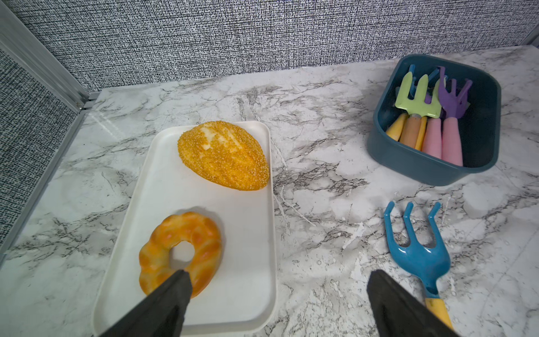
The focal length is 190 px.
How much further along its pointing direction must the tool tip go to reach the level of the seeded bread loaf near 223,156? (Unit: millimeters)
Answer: 189 mm along the approach axis.
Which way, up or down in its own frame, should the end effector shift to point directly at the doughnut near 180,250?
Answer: In the tool frame, pointing straight at the doughnut near 180,250 requires the gripper to move down.
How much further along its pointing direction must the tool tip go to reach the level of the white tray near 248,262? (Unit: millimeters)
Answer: 108 mm along the approach axis.
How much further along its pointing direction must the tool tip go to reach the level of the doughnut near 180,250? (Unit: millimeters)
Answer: 120 mm along the approach axis.
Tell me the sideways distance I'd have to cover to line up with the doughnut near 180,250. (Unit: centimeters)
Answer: Should be 12.8 cm to the left.
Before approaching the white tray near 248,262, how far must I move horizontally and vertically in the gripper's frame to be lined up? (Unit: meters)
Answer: It's 0.036 m to the left and 0.124 m down in the gripper's frame.
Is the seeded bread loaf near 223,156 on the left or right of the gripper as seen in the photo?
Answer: Left.
